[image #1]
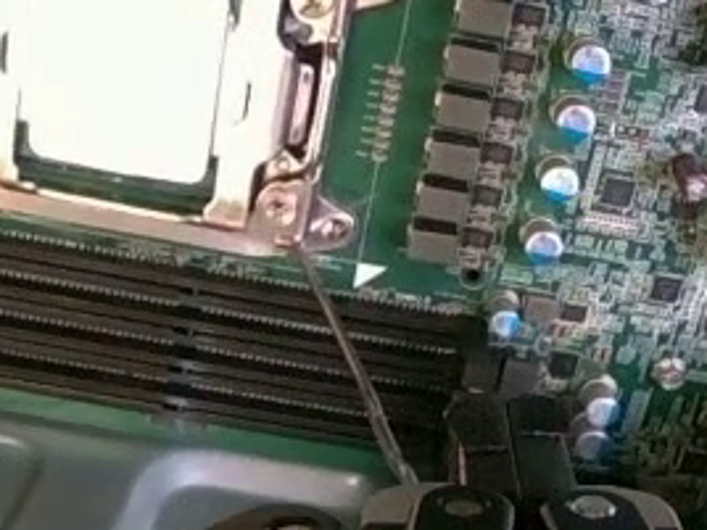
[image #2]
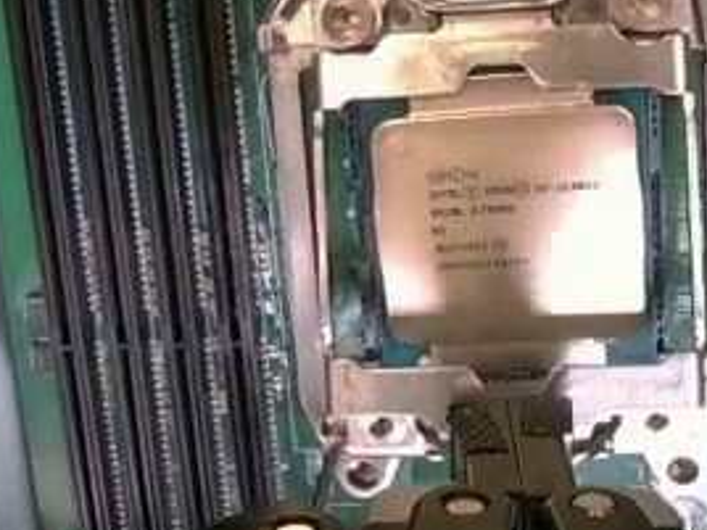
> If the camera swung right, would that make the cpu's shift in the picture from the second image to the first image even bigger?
Yes.
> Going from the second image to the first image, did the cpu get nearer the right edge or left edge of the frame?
Left edge.
